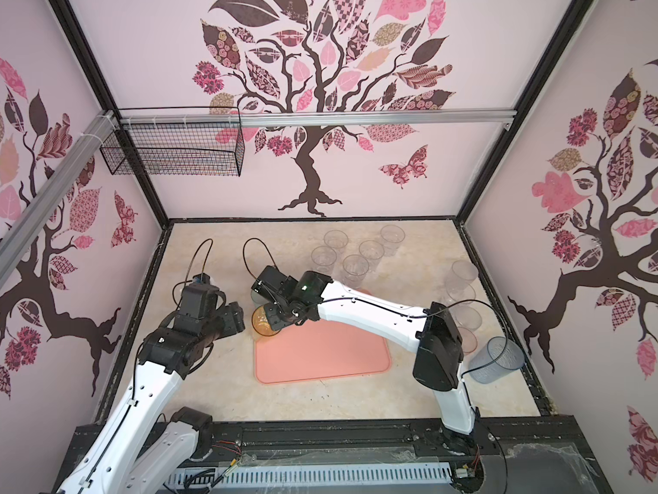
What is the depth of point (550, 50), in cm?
80.1
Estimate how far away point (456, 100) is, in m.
0.931
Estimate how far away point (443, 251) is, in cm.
113.9
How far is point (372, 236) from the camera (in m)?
1.187
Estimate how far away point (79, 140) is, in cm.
79.0
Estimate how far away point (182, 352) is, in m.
0.496
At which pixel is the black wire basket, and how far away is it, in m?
(142, 141), 0.958 m
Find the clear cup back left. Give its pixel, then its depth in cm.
(335, 240), 112.9 cm
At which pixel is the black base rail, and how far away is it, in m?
(514, 441), 0.766 m
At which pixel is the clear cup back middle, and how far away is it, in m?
(372, 251), 1.091 m
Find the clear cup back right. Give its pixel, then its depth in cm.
(391, 235), 112.7 cm
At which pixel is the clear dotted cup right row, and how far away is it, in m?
(465, 270), 1.007 m
